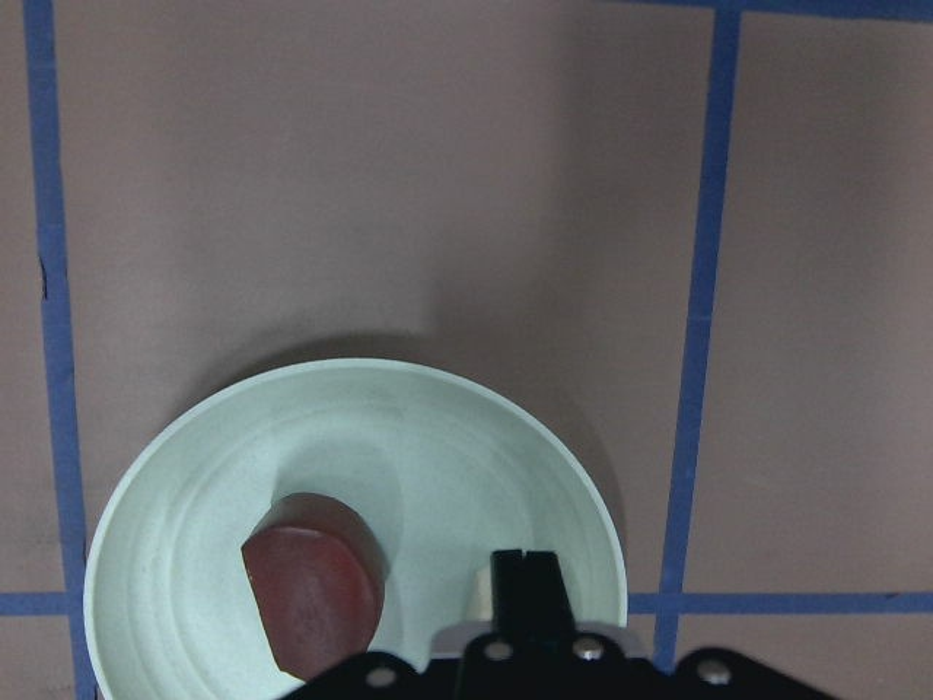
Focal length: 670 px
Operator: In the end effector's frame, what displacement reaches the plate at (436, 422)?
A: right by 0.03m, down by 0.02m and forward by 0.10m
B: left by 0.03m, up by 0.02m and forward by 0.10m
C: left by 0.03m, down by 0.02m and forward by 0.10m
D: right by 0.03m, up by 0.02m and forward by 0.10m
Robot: B: left by 0.03m, up by 0.02m and forward by 0.10m
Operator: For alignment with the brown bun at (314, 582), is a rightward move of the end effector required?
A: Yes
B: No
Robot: B: No
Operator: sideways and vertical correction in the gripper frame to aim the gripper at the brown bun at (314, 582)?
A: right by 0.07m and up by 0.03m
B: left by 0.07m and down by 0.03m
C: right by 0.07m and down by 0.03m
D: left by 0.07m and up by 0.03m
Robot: B: left by 0.07m and down by 0.03m
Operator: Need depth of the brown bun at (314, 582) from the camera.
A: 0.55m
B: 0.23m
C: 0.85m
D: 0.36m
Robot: B: 0.23m
